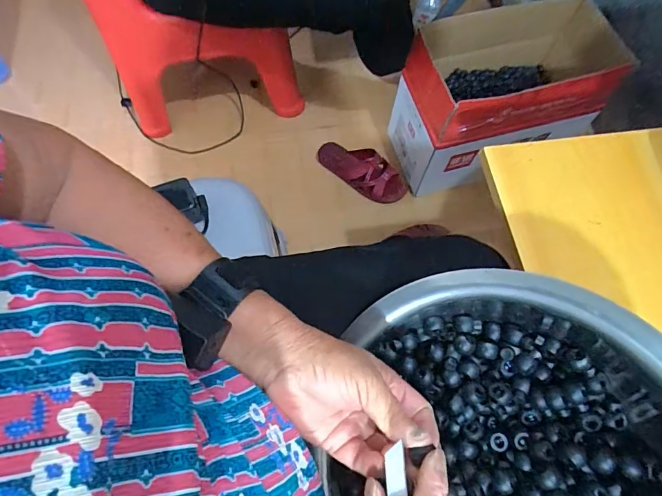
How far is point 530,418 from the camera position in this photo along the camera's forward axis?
32.2cm

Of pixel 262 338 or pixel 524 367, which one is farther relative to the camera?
pixel 524 367

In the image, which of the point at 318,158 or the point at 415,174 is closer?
the point at 415,174

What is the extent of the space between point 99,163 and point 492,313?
33.0 centimetres

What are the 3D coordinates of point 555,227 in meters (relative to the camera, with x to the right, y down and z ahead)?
(0.227, -0.021, 0.410)

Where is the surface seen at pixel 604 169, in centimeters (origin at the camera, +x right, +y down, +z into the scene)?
(31.7, -9.1, 46.8)

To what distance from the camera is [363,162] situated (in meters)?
0.973

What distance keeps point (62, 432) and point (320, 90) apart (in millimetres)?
1127

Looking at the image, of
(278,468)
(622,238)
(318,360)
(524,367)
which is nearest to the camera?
(278,468)

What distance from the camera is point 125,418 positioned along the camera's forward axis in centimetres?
16.5

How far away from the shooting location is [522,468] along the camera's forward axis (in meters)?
0.309

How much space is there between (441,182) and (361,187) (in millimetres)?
187

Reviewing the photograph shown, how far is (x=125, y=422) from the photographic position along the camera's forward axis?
6.48 inches

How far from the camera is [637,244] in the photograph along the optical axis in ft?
1.716

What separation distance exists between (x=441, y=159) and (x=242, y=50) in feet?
1.691

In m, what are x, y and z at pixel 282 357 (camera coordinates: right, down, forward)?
(-0.033, 0.076, 0.281)

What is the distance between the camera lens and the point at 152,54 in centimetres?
85.9

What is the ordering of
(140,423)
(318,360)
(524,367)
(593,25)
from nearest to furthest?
1. (140,423)
2. (318,360)
3. (524,367)
4. (593,25)

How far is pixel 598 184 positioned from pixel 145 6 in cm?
80.3

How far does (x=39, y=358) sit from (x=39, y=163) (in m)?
0.160

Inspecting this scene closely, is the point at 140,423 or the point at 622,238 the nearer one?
the point at 140,423

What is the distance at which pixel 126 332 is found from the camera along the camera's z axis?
0.179 m

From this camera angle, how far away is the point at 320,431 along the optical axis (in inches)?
11.38
